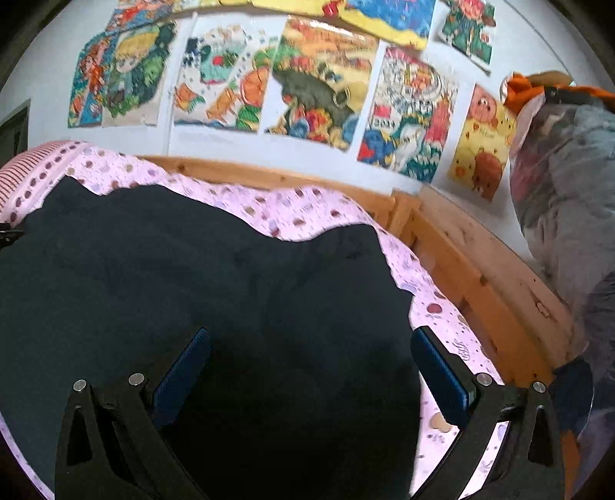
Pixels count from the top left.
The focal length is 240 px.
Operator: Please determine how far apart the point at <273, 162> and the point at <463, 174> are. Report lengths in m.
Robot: Roughly 0.607 metres
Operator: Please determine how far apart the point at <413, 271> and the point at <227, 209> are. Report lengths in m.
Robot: Roughly 0.299 metres
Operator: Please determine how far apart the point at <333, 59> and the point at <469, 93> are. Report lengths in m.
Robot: Roughly 0.431 metres
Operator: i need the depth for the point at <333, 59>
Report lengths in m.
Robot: Roughly 0.449 metres
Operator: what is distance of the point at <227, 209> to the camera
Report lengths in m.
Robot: Roughly 0.364 metres
